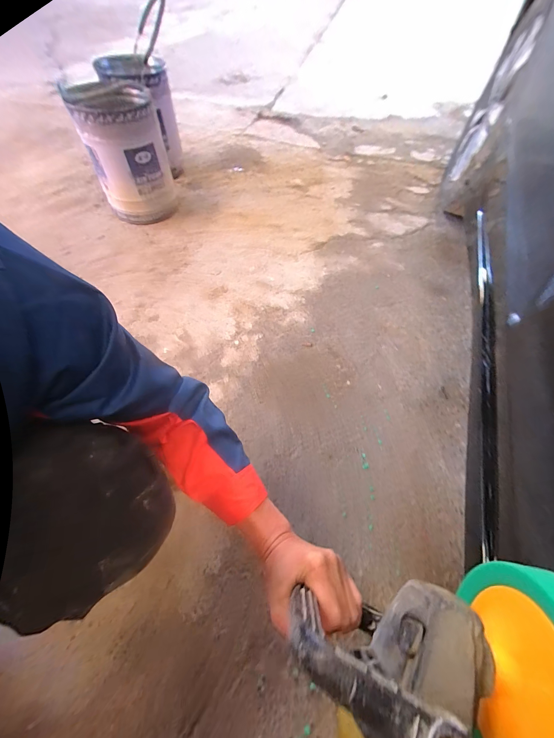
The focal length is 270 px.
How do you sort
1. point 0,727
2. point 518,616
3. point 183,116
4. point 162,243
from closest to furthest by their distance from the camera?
point 518,616, point 0,727, point 162,243, point 183,116

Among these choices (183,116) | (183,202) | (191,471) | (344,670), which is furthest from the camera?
(183,116)

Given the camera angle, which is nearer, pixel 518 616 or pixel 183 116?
pixel 518 616

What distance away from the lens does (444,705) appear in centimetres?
17.8

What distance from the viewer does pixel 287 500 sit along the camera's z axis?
598 millimetres

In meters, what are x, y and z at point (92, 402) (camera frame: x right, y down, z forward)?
(-0.166, 0.030, 0.246)

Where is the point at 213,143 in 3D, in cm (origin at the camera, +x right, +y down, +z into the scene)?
(-37.9, -135.3, 163.7)

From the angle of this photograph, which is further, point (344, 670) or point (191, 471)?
point (191, 471)

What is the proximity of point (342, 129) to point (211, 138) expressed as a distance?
39.74 inches

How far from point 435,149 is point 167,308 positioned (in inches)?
78.26

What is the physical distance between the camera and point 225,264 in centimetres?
100.4

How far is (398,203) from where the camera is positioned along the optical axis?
1.30m

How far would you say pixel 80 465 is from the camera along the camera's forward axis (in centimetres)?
21.3

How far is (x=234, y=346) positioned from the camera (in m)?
0.80

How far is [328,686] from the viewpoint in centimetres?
17.7

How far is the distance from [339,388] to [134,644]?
0.65 m

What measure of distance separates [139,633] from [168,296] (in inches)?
32.58

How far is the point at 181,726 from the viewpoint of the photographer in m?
0.42

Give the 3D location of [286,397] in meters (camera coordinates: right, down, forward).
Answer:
(0.025, 0.075, 0.726)

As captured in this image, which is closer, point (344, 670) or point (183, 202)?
point (344, 670)

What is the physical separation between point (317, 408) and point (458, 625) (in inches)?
20.54

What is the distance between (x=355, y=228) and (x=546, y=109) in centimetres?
64.5

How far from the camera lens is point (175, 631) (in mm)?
480
